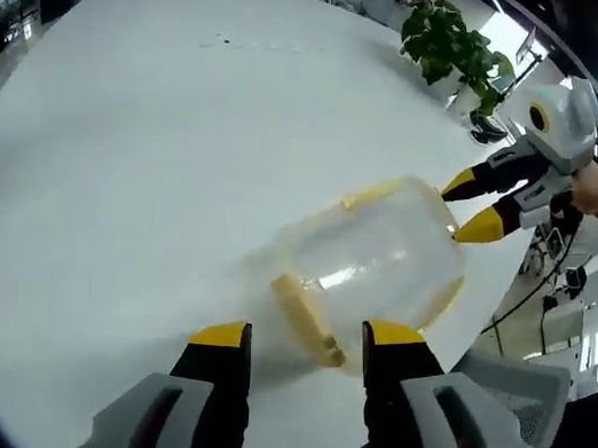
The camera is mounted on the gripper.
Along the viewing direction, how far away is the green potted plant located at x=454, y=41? In this image, the depth of the green potted plant located at x=454, y=41 is roughly 40.0 centimetres.
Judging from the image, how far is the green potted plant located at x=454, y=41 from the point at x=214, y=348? The vector from the green potted plant located at x=454, y=41 to the point at x=214, y=348 has a length of 74.9 centimetres.
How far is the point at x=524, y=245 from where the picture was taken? The camera sees the point at x=524, y=245 at a depth of 43.6 centimetres.
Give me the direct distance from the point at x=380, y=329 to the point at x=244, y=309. The direct distance between the point at x=380, y=329 and the point at x=244, y=309 works out to 11.7 centimetres.
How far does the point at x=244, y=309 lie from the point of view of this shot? The distance from the camera to the point at x=244, y=309 is 18.3 centimetres.
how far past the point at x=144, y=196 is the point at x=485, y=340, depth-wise Relative to the point at x=144, y=196, the point at x=485, y=340 is further back by 113.0 centimetres.
